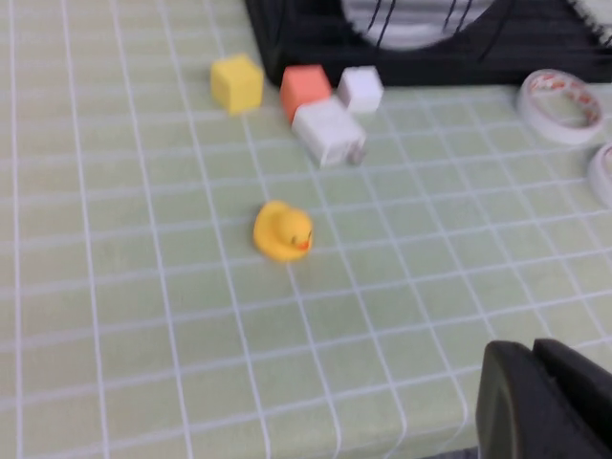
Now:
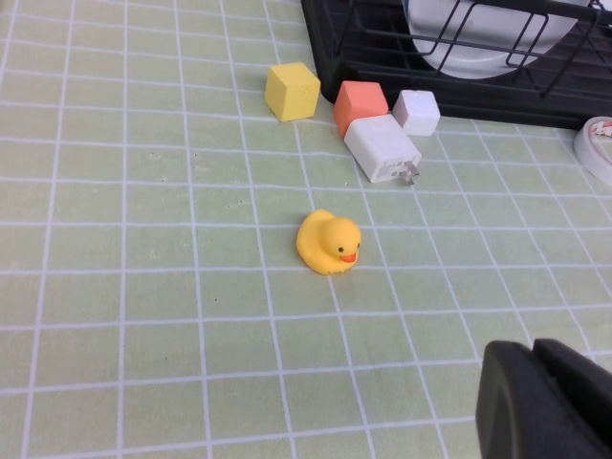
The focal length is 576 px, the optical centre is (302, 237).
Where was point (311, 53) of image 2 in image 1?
[254, 39]
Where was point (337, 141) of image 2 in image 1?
[285, 126]
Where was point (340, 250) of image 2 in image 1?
[294, 239]
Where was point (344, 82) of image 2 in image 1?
[287, 68]
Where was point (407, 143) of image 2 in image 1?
[352, 126]
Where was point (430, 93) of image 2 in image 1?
[373, 67]
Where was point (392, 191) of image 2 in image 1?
[342, 172]
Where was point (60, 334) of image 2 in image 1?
[40, 348]
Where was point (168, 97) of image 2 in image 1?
[117, 102]
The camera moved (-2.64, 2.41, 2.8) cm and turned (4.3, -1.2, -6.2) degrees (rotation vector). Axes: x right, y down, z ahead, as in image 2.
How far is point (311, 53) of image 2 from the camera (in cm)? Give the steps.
Match in image 1: (254, 39)
Lens distortion: small
Without the rotation = (254, 39) rotated by (-4.3, 1.2, 6.2) degrees = (286, 83)
Shift in y = 83 − 53 = 30 px
Pixels from centre = 83 − 237 = -154 px
Depth = (focal length × move down − pixels from centre × move ahead) / shift = (576 × 2.41 − (-154) × 2.8) / 30 = (1388.16 − (-431.2)) / 30 = 1819.36 / 30 = 60.6 cm
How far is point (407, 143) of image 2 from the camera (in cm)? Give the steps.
Match in image 1: (352, 126)
Lens distortion: small
Without the rotation = (352, 126) rotated by (-4.3, 1.2, 6.2) degrees = (373, 177)
Shift in x = 373 − 407 = -34 px
Pixels from centre = 373 − 302 = 71 px
Depth = (focal length × move right − pixels from centre × move ahead) / shift = (576 × (-2.64) − 71 × 2.8) / (-34) = (-1520.64 − 198.8) / (-34) = -1719.44 / (-34) = 50.6 cm
